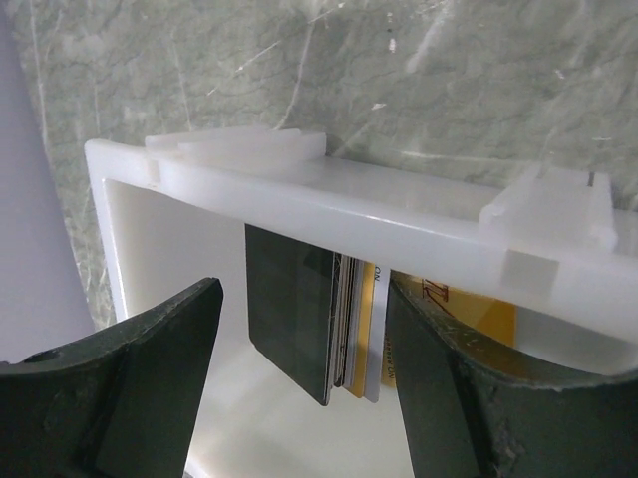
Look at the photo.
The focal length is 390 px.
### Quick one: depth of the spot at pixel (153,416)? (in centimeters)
9.0 centimeters.

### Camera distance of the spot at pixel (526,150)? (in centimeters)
12.0 centimeters.

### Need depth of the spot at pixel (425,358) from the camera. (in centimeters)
9.5 centimeters.

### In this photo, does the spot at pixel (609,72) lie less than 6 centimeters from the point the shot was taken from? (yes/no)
No.

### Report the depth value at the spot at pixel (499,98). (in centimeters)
12.0 centimeters.

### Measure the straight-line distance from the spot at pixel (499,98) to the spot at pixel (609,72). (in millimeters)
27 millimeters.

